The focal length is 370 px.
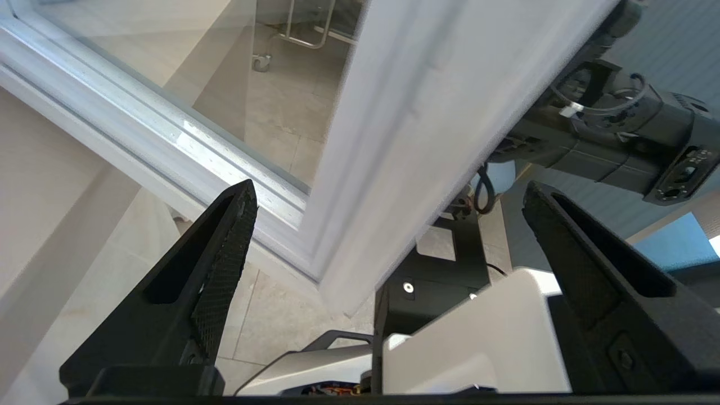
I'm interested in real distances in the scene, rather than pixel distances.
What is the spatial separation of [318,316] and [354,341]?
26.6 cm

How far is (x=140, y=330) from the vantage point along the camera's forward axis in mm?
71

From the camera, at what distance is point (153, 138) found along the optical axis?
10.87 inches

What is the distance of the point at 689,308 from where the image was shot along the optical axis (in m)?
0.075

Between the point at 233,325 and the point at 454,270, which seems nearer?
the point at 454,270

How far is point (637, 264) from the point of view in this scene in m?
0.088

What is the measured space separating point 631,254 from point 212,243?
0.346ft

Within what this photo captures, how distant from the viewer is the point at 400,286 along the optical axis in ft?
1.511

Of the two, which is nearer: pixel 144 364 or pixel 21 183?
pixel 144 364

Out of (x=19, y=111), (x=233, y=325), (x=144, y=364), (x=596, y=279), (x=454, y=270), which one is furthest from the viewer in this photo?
(x=233, y=325)

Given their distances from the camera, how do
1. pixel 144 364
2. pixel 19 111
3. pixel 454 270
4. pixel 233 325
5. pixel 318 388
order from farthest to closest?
1. pixel 233 325
2. pixel 318 388
3. pixel 454 270
4. pixel 19 111
5. pixel 144 364

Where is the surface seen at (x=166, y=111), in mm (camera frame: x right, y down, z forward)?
(-153, -74, 290)

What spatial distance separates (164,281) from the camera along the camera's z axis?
0.085 meters

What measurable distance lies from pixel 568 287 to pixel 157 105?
1.002ft

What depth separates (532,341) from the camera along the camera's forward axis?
0.197 meters

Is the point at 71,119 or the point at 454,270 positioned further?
the point at 454,270

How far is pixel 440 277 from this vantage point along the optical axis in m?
0.486

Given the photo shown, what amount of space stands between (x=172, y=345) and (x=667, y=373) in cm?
9.5

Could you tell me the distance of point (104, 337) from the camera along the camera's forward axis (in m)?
0.070

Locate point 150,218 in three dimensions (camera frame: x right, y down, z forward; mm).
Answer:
(-373, 24, 652)

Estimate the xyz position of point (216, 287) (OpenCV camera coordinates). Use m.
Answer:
(-0.036, 0.021, 0.092)

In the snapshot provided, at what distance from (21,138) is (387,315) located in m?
0.386

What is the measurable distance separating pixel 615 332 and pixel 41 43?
39.1 centimetres
